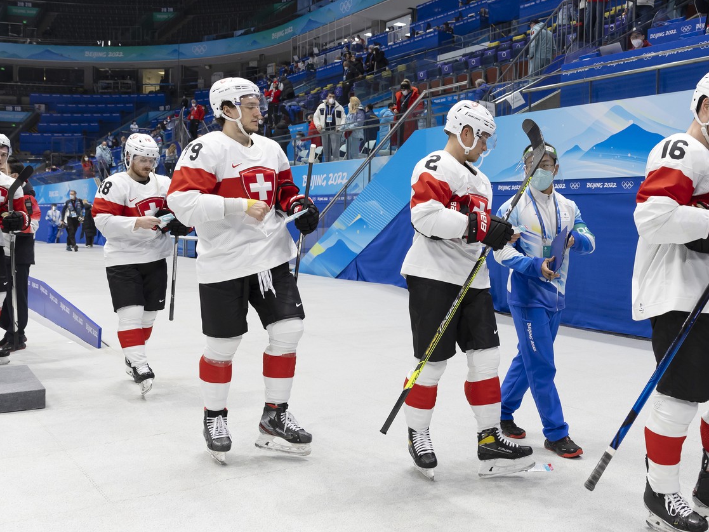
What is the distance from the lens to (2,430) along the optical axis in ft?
13.2

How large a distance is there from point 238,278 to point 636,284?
1846 mm

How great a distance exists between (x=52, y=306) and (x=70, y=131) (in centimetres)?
3052

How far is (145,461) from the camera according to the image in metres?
3.54

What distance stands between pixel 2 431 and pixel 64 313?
2989 millimetres

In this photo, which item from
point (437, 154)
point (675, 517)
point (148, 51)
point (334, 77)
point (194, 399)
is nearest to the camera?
point (675, 517)

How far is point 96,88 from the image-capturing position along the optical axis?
38277 mm

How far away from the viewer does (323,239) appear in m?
12.9

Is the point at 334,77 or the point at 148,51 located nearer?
the point at 334,77

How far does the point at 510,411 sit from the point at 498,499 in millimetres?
892

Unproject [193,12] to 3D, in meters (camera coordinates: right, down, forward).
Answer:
(-8.21, -12.96, 37.25)

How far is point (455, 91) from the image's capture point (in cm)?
1210

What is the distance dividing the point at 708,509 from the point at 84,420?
131 inches

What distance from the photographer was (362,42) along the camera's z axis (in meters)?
22.4

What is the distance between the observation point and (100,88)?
1460 inches

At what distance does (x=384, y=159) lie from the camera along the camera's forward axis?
1115 centimetres

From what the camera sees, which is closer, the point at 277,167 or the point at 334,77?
the point at 277,167

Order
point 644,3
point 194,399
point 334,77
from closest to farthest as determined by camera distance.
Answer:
point 194,399, point 644,3, point 334,77

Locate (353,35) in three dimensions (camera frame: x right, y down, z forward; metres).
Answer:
(-0.01, -8.96, 28.05)

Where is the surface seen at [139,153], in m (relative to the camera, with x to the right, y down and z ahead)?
(-1.48, -0.77, 5.07)

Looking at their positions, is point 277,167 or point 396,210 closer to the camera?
point 277,167

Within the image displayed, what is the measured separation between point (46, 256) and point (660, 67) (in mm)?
15595

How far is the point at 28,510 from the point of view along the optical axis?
9.66 ft
